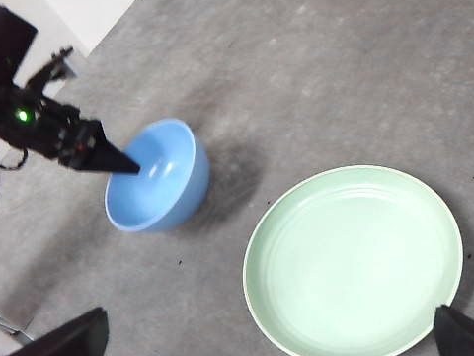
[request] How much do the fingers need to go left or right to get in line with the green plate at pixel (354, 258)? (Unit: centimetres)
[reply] Right 7.8 centimetres
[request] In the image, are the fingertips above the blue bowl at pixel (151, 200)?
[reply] No
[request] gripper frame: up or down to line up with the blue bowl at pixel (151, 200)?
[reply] Down
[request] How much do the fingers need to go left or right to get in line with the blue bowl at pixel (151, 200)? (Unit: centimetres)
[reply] Left 14.5 centimetres
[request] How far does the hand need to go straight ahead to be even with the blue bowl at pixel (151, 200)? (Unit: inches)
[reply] 16.1 inches
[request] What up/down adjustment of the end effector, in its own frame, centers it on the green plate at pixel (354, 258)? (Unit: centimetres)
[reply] Down 11.9 centimetres
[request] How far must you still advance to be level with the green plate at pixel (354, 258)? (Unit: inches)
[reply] 10.6 inches
